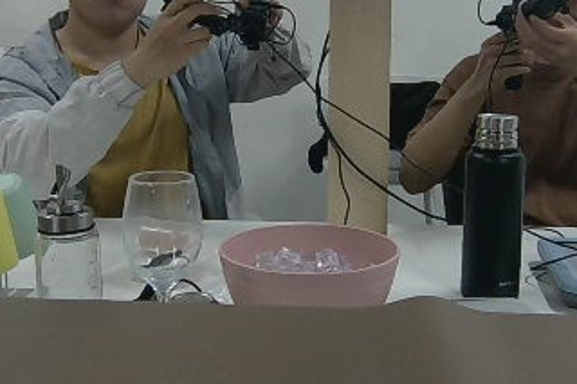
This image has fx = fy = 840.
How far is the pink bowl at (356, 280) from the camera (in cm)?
85.5
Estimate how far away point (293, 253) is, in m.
0.938
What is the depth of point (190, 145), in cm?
155.7
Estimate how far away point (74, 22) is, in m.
1.494
